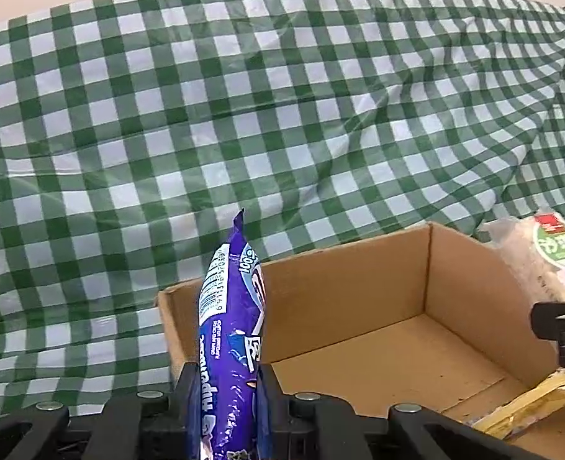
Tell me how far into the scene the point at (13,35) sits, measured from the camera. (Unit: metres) The point at (13,35) sits about 0.507 metres away.
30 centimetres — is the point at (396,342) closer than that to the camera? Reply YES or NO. NO.
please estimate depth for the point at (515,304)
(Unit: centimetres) I'd say 36.0 centimetres.
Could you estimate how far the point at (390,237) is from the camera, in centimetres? Around 43.2 centimetres.
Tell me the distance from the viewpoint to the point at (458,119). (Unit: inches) 28.5 inches.
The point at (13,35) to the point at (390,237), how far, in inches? Best guess: 21.2 inches.
